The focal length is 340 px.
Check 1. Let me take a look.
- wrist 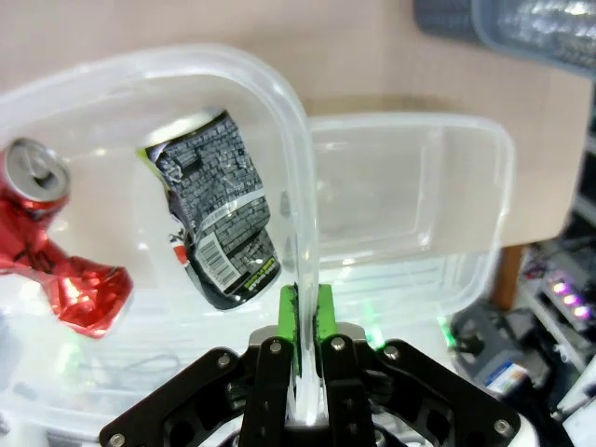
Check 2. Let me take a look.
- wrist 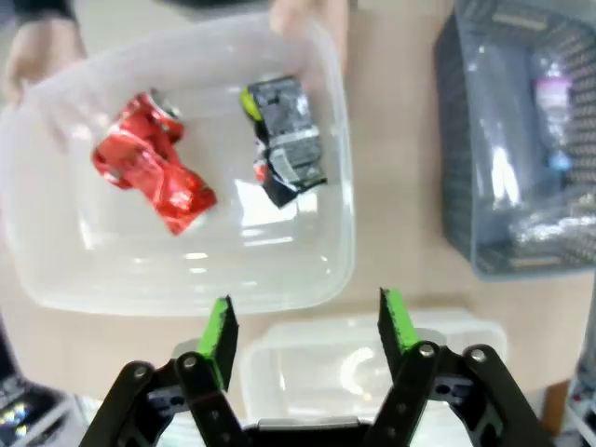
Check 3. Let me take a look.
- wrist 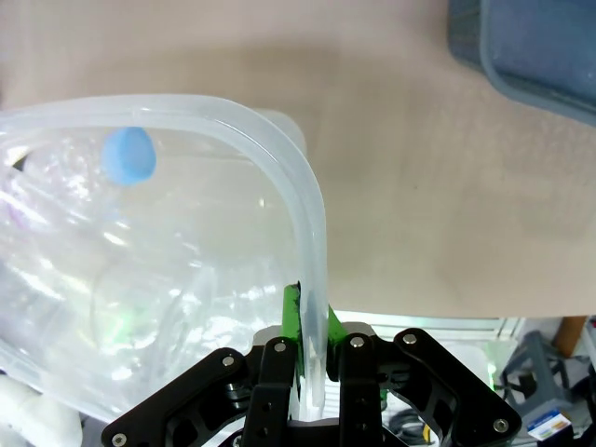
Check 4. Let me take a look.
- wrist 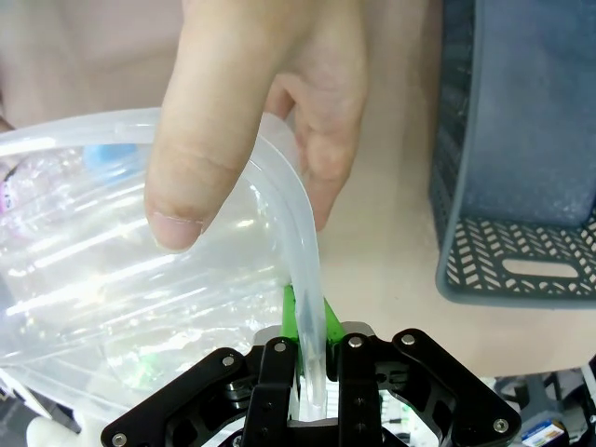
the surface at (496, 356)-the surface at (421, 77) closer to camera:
The surface at (421, 77).
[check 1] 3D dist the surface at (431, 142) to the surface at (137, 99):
30.3 cm.
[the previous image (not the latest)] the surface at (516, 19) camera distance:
19.6 cm.
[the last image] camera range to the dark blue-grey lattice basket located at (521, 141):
25.7 cm.
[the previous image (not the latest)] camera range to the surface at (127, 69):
28.2 cm.
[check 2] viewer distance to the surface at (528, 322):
42.4 cm.
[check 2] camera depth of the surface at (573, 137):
35.0 cm.
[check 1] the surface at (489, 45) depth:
18.4 cm.
